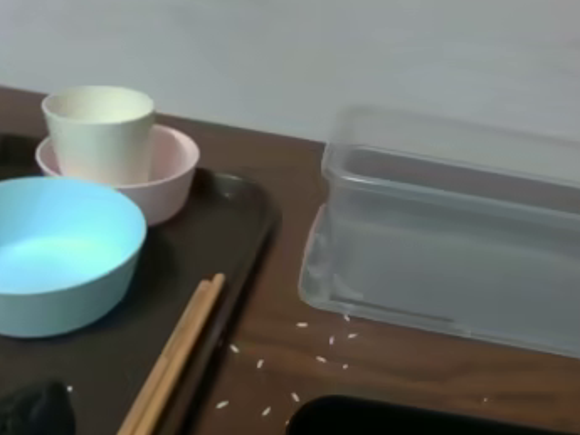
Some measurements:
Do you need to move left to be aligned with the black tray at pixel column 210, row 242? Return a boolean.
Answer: true
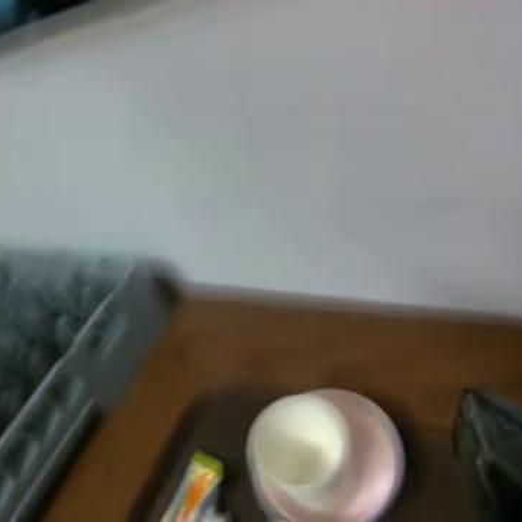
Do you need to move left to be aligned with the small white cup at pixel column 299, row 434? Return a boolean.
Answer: false
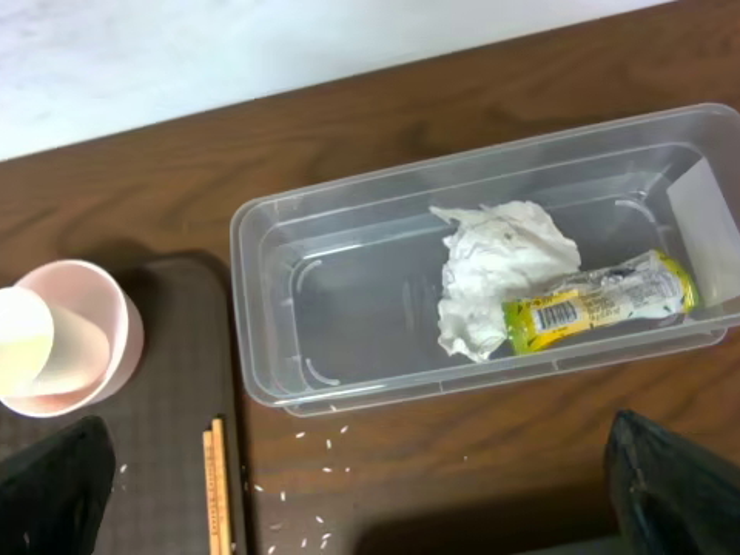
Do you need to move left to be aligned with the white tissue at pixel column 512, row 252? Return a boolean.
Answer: false
